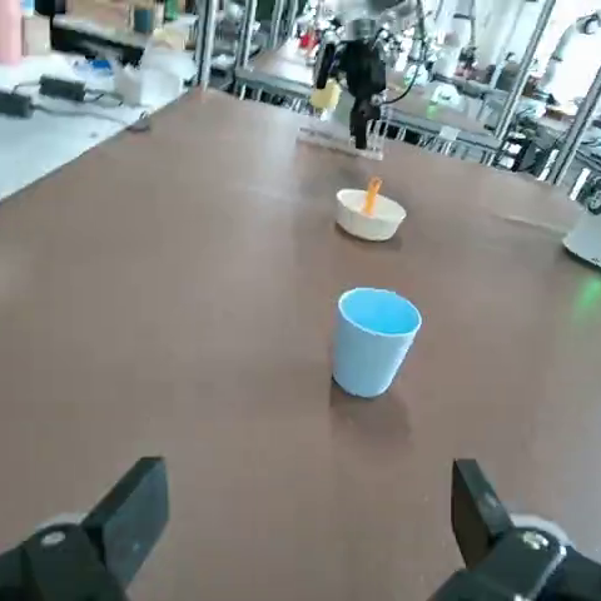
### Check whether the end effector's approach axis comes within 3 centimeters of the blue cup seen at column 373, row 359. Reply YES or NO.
NO

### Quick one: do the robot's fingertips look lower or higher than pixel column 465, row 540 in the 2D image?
Higher

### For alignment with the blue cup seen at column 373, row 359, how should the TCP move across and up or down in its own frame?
3.6 centimeters to the right, 3.2 centimeters down

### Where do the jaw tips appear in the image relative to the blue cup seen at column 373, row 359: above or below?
Below

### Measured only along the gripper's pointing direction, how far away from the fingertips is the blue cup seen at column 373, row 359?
Approximately 27.9 centimeters

